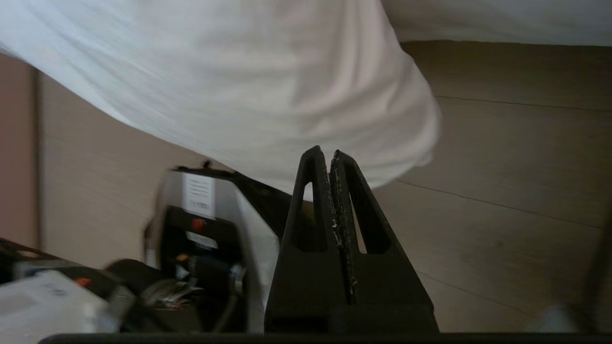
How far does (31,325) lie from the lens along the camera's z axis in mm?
430

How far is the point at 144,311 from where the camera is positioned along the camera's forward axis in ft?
1.52

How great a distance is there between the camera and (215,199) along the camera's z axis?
2.232ft

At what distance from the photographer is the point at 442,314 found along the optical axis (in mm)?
728

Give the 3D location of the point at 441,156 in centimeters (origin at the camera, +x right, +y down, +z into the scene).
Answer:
(30.0, -4.0, 68.1)

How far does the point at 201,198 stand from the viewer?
0.70 meters

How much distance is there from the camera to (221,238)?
2.227 ft

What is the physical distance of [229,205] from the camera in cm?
66.5

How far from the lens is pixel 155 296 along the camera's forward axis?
0.53 meters

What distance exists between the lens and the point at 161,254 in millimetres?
816
